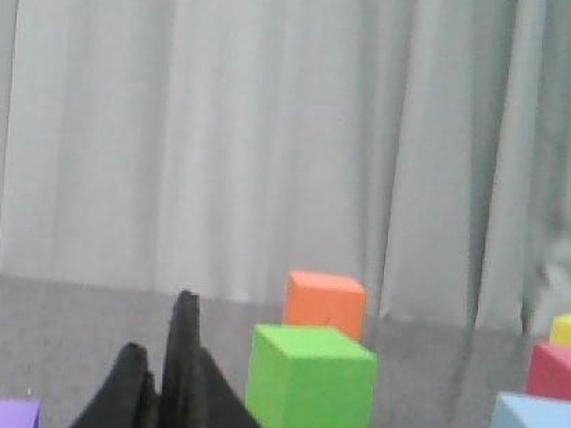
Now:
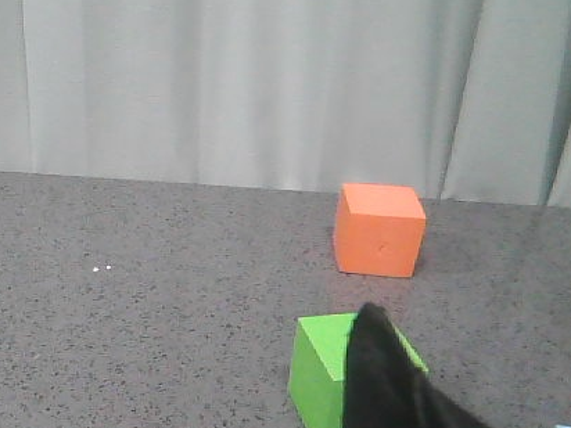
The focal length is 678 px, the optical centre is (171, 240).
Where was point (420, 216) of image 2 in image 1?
[361, 293]
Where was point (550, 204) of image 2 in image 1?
[477, 325]
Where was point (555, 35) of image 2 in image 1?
[461, 169]
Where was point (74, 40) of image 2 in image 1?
[52, 151]
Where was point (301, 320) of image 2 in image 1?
[257, 328]
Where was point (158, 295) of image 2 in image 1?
[116, 349]
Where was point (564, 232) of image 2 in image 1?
[492, 342]
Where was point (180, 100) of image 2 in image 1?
[143, 210]
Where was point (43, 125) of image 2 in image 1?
[13, 227]
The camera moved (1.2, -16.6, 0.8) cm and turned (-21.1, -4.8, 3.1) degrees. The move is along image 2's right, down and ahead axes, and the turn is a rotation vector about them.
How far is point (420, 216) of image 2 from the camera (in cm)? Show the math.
In image 1: (361, 293)
Lens distortion: small
With the camera's turn undone = (361, 293) rotated by (21.1, 4.8, -3.1) degrees = (430, 22)
Parallax in y = 22 − 216 = -194 px
Pixels from centre = 22 − 240 = -218 px
Depth = (focal length × move down − pixels from centre × move ahead) / parallax = (678 × (-16.6) − (-218) × 0.8) / (-194) = (-11254.8 − (-174.4)) / (-194) = -11080.4 / (-194) = 57.1 cm
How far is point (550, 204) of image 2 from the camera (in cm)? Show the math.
In image 1: (477, 325)
Lens distortion: small
With the camera's turn undone = (477, 325) rotated by (21.1, 4.8, -3.1) degrees = (556, 50)
Parallax in y = 50 − 204 = -154 px
Pixels from centre = 50 − 240 = -190 px
Depth = (focal length × move down − pixels from centre × move ahead) / parallax = (678 × (-16.6) − (-190) × 0.8) / (-154) = (-11254.8 − (-152)) / (-154) = -11102.8 / (-154) = 72.1 cm
